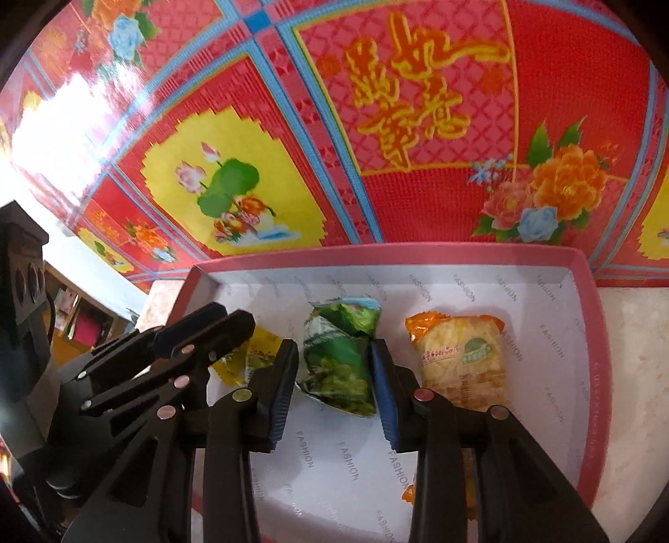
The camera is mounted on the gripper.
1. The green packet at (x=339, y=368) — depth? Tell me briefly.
The green packet at (x=339, y=368) sits 11.0 cm from the camera.
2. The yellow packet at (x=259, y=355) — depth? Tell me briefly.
The yellow packet at (x=259, y=355) sits 14.2 cm from the camera.
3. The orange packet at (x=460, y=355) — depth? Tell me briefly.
The orange packet at (x=460, y=355) sits 10.0 cm from the camera.
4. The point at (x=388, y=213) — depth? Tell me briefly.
The point at (x=388, y=213) sits 11.6 cm from the camera.
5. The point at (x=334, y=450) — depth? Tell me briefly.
The point at (x=334, y=450) sits 11.5 cm from the camera.
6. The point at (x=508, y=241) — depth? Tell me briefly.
The point at (x=508, y=241) sits 10.8 cm from the camera.
